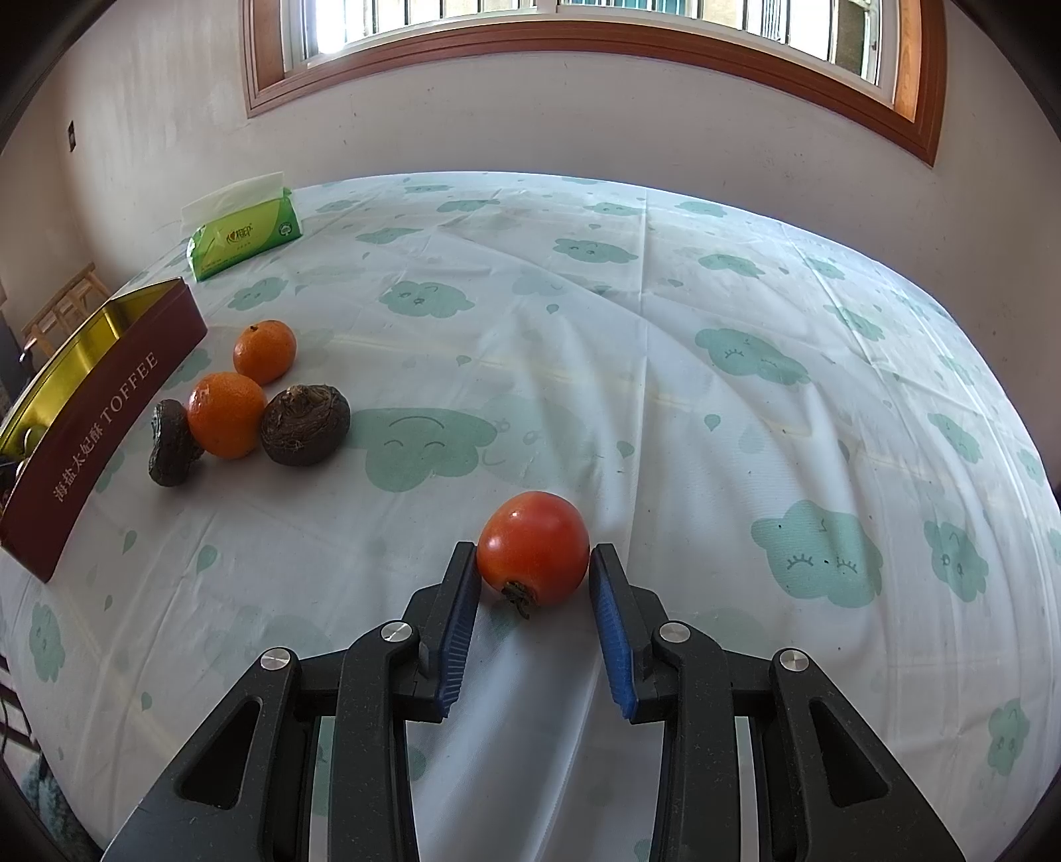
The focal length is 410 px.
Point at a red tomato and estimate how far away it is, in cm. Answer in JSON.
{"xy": [532, 555], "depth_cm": 10.3}
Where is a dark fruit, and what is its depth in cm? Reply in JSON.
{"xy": [307, 420], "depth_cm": 14.3}
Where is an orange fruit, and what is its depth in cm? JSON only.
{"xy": [226, 402], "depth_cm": 13.4}
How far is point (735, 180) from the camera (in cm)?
54.0
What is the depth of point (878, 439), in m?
0.164
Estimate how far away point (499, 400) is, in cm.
17.7
